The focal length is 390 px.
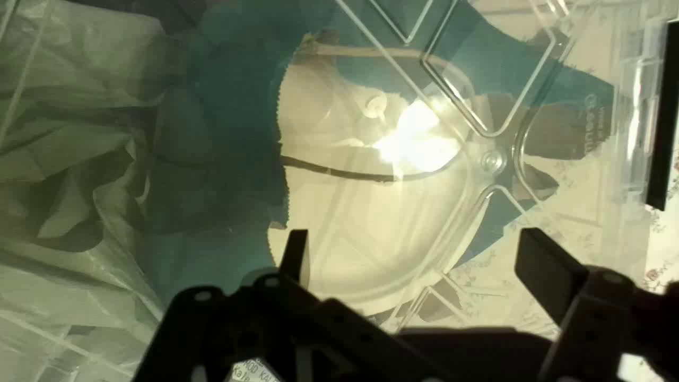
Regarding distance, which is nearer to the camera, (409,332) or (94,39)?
(409,332)

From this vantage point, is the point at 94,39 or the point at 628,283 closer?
the point at 628,283

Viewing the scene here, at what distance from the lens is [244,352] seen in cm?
11.5

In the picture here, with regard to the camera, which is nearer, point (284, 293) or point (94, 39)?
point (284, 293)

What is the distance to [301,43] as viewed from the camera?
0.750 ft

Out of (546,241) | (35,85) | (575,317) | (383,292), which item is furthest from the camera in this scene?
(383,292)

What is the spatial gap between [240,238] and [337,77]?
11.9 centimetres

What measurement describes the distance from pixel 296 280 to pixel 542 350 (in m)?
0.071

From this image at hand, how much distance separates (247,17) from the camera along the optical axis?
0.700 feet

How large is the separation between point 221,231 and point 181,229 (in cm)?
2.3

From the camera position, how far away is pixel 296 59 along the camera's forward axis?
233mm

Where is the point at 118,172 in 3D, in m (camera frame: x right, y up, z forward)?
(-0.126, 0.012, 0.220)

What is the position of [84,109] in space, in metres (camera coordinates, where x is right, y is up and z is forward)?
(-0.136, 0.044, 0.206)

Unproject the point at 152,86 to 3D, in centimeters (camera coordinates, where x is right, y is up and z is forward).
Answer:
(-10.3, 5.8, 21.2)

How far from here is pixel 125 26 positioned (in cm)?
20.2

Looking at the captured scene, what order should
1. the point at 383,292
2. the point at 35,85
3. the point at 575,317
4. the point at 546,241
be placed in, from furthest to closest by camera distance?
1. the point at 383,292
2. the point at 35,85
3. the point at 546,241
4. the point at 575,317

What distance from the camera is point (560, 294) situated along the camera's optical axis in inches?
5.10

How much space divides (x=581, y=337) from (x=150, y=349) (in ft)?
0.310

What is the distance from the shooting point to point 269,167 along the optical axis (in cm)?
23.9

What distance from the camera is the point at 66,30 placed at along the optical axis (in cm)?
19.8

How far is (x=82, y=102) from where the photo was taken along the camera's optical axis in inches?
8.08

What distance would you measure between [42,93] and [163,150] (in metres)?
0.063

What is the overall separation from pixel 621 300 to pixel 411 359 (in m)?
0.066
